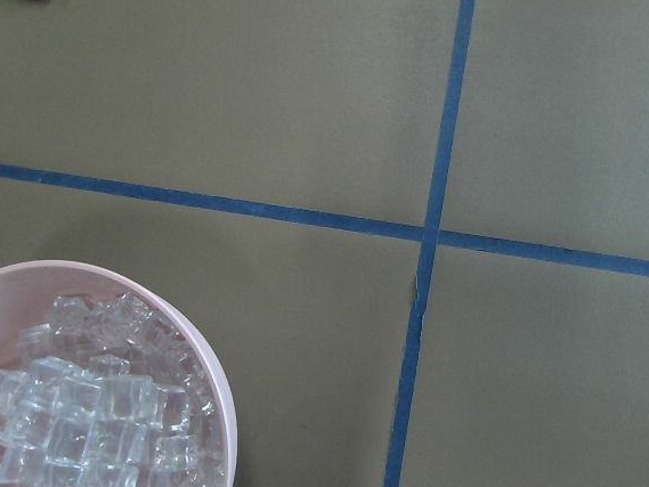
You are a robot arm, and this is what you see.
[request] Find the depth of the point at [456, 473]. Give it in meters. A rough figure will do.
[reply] 0.33 m
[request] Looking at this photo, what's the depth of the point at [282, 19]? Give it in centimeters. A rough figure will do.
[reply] 39 cm
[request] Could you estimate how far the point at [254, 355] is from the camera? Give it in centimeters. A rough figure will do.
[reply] 36 cm
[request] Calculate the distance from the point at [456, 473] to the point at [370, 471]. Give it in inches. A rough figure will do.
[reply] 2 in
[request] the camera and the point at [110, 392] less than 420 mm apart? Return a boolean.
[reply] true
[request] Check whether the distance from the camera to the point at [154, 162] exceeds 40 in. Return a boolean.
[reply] false
